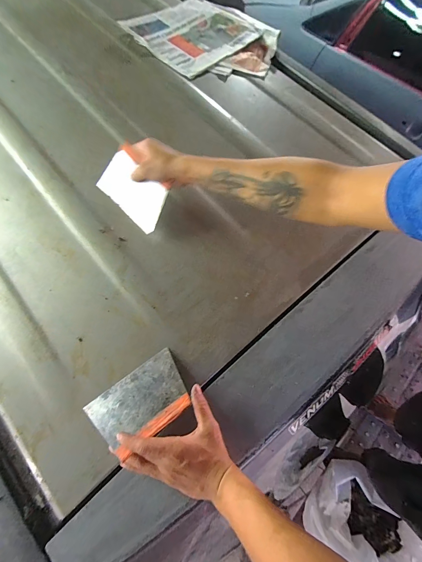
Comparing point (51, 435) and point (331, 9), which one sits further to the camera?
point (331, 9)

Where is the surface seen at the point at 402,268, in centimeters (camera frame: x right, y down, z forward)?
(35.9, -2.3, 51.8)

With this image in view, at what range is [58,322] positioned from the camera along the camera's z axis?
481mm

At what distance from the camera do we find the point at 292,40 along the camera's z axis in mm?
1986

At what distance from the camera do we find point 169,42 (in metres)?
0.766

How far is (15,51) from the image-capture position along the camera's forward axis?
28.70 inches

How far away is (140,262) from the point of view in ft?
1.674

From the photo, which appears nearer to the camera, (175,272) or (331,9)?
(175,272)

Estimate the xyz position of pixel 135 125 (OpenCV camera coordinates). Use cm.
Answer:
(-17.7, -36.4, 64.6)

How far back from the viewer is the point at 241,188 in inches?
15.98

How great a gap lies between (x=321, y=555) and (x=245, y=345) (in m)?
0.258

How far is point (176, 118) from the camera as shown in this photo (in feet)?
2.153

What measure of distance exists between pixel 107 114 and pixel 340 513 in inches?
52.32

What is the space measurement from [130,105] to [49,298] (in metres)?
0.492

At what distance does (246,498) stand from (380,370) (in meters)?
0.901

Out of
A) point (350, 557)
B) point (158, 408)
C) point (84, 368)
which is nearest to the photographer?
point (158, 408)

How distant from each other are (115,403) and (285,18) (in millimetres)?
2686

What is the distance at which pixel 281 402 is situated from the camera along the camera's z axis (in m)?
0.430

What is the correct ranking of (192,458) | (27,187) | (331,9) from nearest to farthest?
(192,458)
(27,187)
(331,9)

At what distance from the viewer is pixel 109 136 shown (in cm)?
62.7

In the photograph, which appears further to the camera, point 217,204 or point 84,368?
point 217,204

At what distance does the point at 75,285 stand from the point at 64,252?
7.1cm

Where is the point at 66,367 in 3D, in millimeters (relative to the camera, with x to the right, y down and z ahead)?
(-235, 142, 451)
